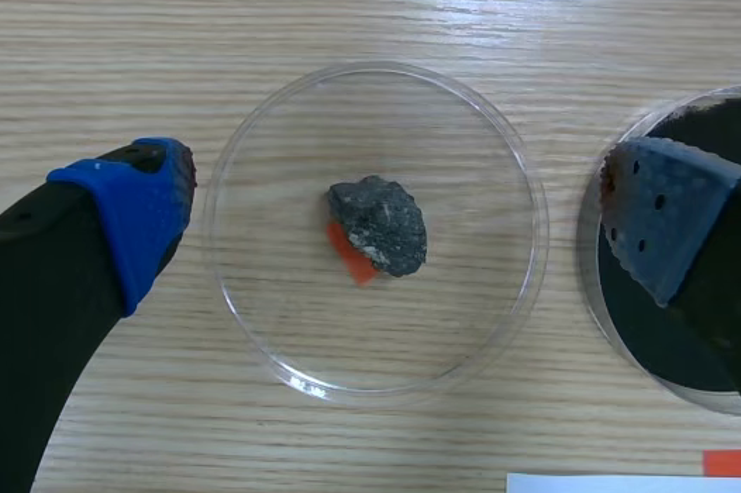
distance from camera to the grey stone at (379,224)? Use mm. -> 142
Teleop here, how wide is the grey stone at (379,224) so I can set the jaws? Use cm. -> 2.0
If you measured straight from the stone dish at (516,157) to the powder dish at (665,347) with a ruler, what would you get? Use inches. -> 2.7
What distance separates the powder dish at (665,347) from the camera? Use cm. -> 15.4
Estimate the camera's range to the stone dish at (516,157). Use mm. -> 155
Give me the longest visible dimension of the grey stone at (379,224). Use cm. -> 3.0
